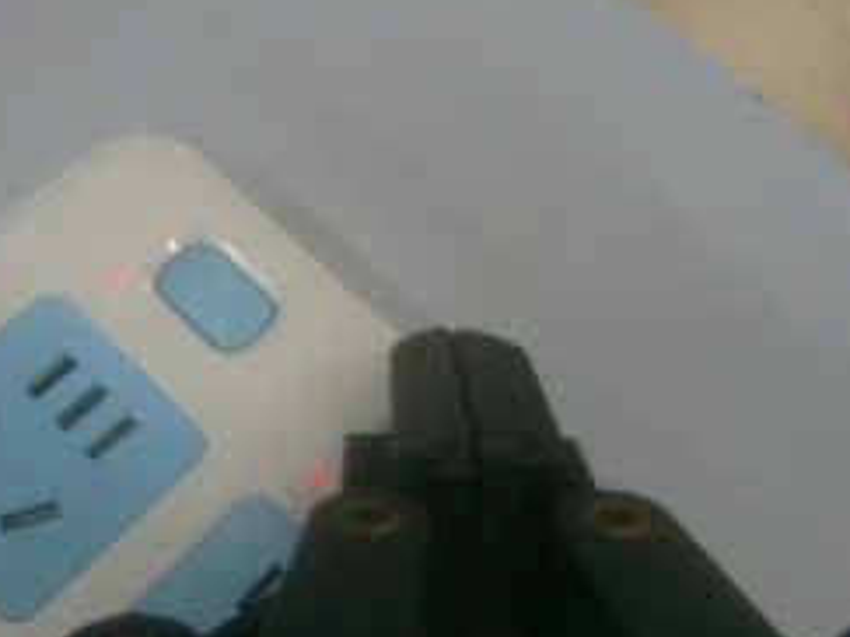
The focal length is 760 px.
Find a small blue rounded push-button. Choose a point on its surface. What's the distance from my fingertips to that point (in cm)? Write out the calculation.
Where the fingertips would meet: pixel (443, 390), depth ≈ 11.2 cm
Small blue rounded push-button: pixel (222, 299), depth ≈ 11.5 cm
Forward = object depth - fingertip depth = 11.5 - 11.2 = 0.3 cm
Right of the fingertips ≈ -3.3 cm
Down from the fingertips ≈ -1.4 cm
Distance = √(forward² + right² + down²) = √(0.3² + (-3.3)² + (-1.4)²) = 3.6 cm
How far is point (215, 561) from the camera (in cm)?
10.2
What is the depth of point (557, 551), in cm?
7.1
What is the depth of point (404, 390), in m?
0.101
